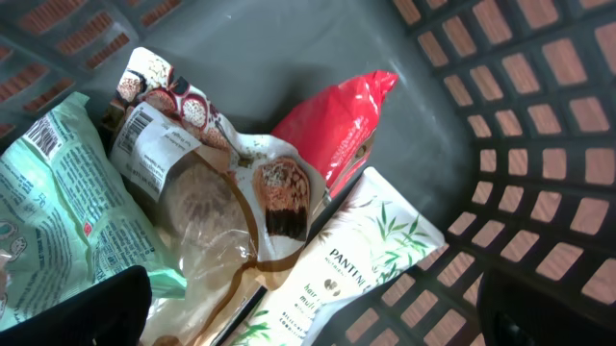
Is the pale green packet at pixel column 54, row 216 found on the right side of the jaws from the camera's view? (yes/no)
No.
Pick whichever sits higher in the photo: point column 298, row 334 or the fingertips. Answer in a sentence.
The fingertips are higher in the photo.
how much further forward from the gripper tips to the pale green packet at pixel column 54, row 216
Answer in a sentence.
Only counting the approach direction, the pale green packet at pixel column 54, row 216 is forward of the fingertip plane by 5.7 cm.
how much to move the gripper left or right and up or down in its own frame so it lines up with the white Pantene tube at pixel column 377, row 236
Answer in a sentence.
In the gripper's own frame, pointing the fingers straight at the white Pantene tube at pixel column 377, row 236 calls for a shift of 4.6 cm to the right and 5.7 cm down.
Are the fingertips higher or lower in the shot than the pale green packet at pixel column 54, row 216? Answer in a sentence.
The fingertips are lower in the shot.
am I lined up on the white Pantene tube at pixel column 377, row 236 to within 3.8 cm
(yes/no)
No.
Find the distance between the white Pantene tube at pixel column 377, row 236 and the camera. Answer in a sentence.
The z-distance from the camera to the white Pantene tube at pixel column 377, row 236 is 20.8 cm.
